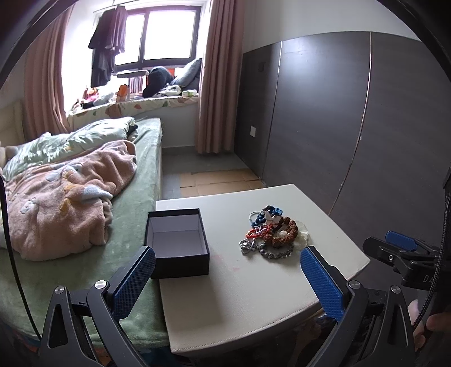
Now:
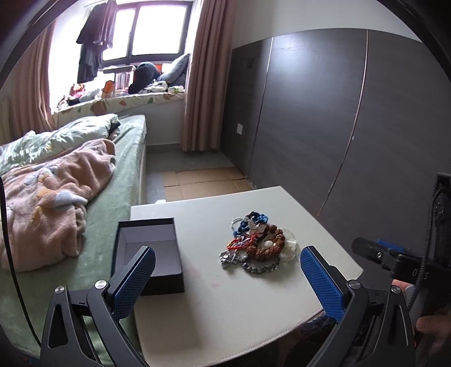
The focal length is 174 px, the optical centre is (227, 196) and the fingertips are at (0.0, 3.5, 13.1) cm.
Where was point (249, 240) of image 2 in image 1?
[265, 230]
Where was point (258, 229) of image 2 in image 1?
[273, 220]
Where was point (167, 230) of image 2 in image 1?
[193, 220]
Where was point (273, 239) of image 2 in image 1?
[287, 229]
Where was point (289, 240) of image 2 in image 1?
[302, 231]
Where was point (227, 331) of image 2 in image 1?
[246, 309]
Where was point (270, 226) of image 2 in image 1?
[284, 218]
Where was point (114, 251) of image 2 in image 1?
[145, 237]
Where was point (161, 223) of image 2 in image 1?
[188, 213]
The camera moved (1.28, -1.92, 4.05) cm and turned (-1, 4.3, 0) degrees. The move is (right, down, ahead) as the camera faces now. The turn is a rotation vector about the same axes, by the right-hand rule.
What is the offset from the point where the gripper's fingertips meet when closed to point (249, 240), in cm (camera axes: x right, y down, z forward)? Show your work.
Match in image 1: (265, 230)
Lens distortion: small
Corrected for the turn = (265, 230) rotated by (1, -4.3, 0) degrees = (251, 226)
Shift in y = 226 − 240 = -14 px
Pixels from centre = 226 − 196 = 30 px
Depth = (focal length × move down − pixels from centre × move ahead) / shift = (174 × (-1.92) − 30 × 4.05) / (-14) = (-334.08 − 121.5) / (-14) = -455.58 / (-14) = 32.5 cm
Right of the camera ≈ 4.2 cm
Down from the camera ≈ 8.6 cm
From the fingertips = (right, down, depth) − fingertips = (4.2, 8.6, 32.5) − (0.0, 3.5, 13.1) = (4.2, 5.1, 19.4) cm
Would closing now pinch that exact spot? no
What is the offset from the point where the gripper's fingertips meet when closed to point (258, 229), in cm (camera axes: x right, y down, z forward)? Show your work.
Match in image 1: (273, 220)
Lens distortion: small
Corrected for the turn = (273, 220) rotated by (1, -4.3, 0) degrees = (259, 217)
Shift in y = 217 − 229 = -12 px
Pixels from centre = 217 − 196 = 21 px
Depth = (focal length × move down − pixels from centre × move ahead) / shift = (174 × (-1.92) − 21 × 4.05) / (-12) = (-334.08 − 85.05) / (-12) = -419.13 / (-12) = 34.9 cm
Right of the camera ≈ 6.4 cm
Down from the camera ≈ 6.7 cm
From the fingertips = (right, down, depth) − fingertips = (6.4, 6.7, 34.9) − (0.0, 3.5, 13.1) = (6.4, 3.2, 21.8) cm
Would closing now pinch that exact spot? no
